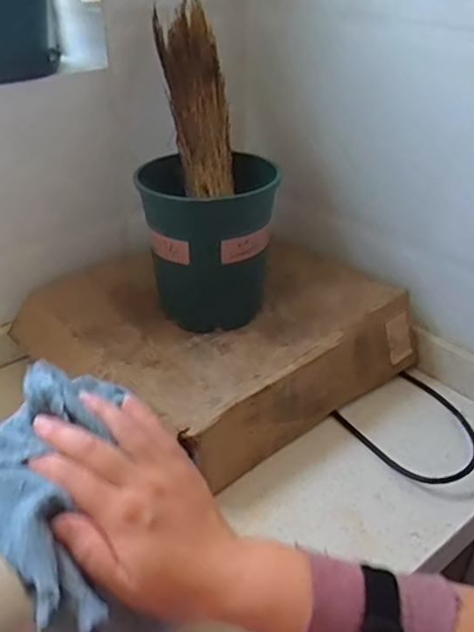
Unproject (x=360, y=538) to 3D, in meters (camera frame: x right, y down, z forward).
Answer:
(0.117, 0.212, 0.569)

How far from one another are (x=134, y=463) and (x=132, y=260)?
0.482 metres

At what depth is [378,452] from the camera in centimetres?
65.9

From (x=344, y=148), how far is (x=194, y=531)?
1.854ft

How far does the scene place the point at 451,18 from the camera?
61.8cm

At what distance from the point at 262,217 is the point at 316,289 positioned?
0.440 feet

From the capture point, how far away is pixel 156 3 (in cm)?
72.3

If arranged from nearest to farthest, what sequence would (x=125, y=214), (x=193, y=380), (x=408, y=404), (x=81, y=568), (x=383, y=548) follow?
(x=81, y=568) < (x=383, y=548) < (x=193, y=380) < (x=408, y=404) < (x=125, y=214)

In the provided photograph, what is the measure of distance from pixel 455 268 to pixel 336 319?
0.479 ft

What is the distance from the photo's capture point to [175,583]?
0.346 m

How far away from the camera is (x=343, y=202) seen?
0.812 m

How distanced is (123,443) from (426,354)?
0.485 m

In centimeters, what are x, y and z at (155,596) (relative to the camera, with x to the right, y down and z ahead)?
(-4.8, 16.4, 34.3)

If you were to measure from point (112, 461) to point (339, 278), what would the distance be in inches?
19.07

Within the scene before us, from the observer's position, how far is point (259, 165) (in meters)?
0.726

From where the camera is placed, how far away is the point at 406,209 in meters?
0.738

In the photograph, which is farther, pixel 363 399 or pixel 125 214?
pixel 125 214

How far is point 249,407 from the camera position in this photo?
23.93 inches

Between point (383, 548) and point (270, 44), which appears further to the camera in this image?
point (270, 44)

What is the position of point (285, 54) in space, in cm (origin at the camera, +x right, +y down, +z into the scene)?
(6.1, -33.0, 78.6)

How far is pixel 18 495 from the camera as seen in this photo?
0.364 metres

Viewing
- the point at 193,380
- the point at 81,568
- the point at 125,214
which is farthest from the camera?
the point at 125,214

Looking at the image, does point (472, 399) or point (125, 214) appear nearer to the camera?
point (472, 399)
